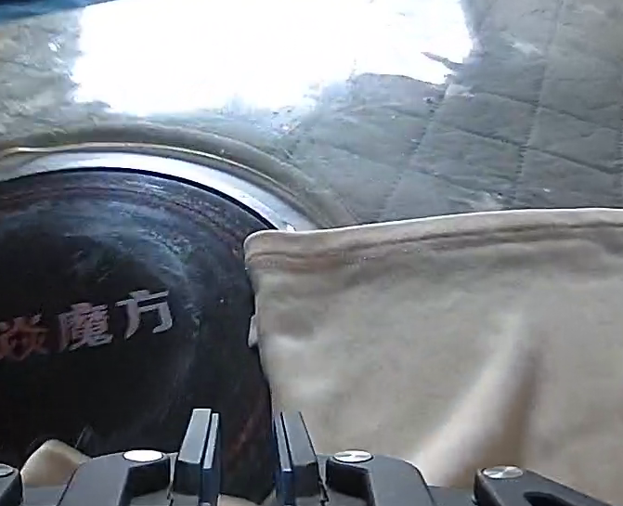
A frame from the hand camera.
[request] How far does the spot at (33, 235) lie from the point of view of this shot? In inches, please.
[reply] 11.6 inches
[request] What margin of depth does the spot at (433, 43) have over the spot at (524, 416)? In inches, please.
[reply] 9.2 inches
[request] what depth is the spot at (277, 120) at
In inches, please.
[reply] 14.6 inches
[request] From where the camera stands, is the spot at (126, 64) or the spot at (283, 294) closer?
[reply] the spot at (283, 294)
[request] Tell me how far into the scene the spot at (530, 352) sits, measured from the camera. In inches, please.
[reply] 9.7 inches
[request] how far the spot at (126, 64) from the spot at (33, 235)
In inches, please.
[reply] 6.7 inches
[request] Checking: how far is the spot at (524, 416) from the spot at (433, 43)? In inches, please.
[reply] 12.1 inches
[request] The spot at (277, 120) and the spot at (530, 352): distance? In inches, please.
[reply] 7.6 inches
